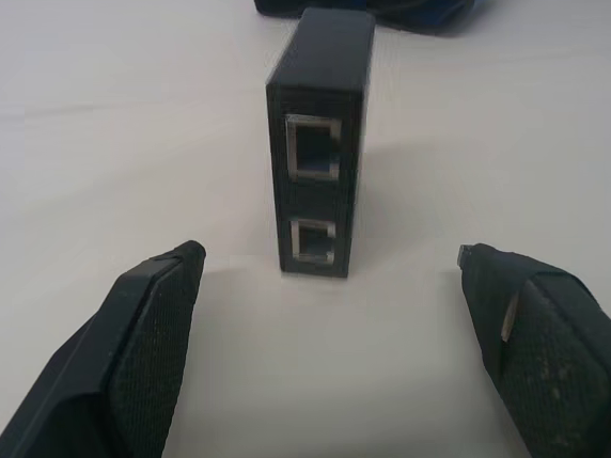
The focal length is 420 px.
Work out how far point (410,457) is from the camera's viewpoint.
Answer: About 8.3cm
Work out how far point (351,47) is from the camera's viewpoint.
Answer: About 9.1cm
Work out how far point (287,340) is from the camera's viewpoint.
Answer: About 10.6cm
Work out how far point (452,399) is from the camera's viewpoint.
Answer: About 9.0cm
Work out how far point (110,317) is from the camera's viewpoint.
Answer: About 6.5cm
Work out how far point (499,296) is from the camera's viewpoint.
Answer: About 8.1cm
